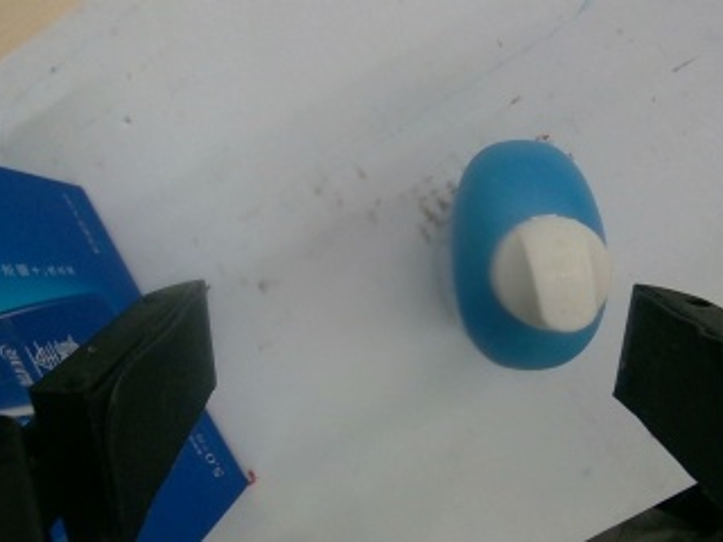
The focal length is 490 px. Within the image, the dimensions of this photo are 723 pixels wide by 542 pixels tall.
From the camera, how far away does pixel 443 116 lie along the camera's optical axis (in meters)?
0.33

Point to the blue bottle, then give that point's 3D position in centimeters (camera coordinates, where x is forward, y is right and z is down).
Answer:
[525, 272], at (13.5, 4.5, 0.0)

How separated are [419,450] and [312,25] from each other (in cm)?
30.0

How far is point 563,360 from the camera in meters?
0.17

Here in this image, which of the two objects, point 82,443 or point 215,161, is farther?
point 215,161

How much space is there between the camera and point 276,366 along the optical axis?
341 millimetres

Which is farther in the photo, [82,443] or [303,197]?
[303,197]

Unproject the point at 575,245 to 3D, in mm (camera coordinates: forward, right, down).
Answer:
(135, 59, -7)

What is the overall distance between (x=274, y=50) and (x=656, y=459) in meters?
0.38

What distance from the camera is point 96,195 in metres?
0.35

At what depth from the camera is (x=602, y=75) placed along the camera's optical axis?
318 millimetres

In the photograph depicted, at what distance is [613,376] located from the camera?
0.32m

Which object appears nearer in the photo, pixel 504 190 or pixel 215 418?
pixel 504 190

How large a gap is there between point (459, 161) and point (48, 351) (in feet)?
0.86

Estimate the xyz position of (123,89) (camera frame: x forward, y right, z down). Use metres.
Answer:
(0.352, -0.172, -0.131)

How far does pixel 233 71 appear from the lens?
34.3 cm

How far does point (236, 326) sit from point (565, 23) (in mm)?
301

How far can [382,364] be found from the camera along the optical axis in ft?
1.09
